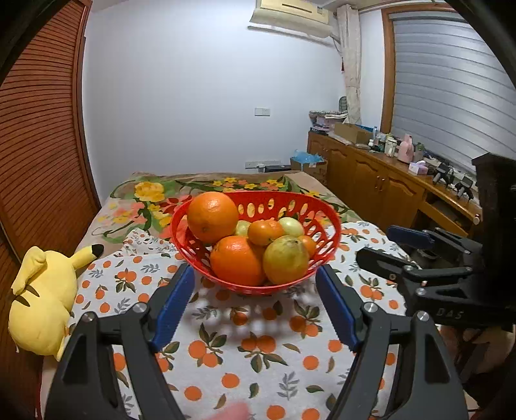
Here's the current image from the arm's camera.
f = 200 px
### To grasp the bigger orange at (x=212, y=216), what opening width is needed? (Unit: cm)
~7.8 cm

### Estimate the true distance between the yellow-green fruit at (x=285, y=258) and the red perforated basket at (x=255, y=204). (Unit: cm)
~18.5 cm

